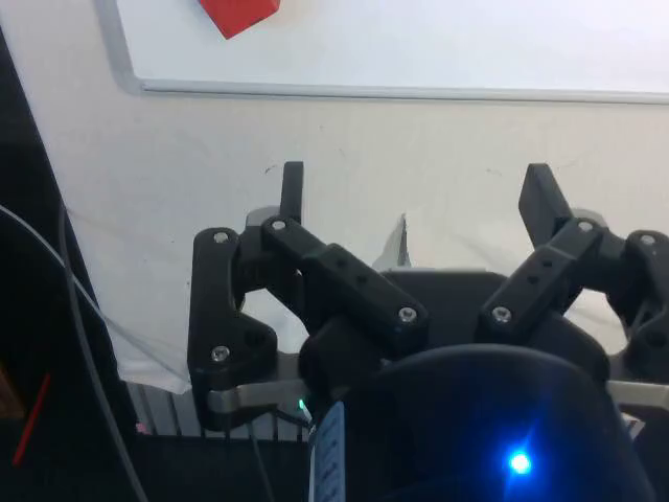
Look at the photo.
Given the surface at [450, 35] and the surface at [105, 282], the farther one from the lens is the surface at [105, 282].
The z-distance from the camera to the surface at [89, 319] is 99.5 cm.
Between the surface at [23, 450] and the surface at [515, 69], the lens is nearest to the surface at [515, 69].
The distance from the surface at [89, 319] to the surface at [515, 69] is 74.0 cm.
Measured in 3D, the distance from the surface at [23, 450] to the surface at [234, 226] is 63.5 cm.
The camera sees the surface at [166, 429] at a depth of 104.6 cm.
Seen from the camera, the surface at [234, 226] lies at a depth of 71.6 cm.
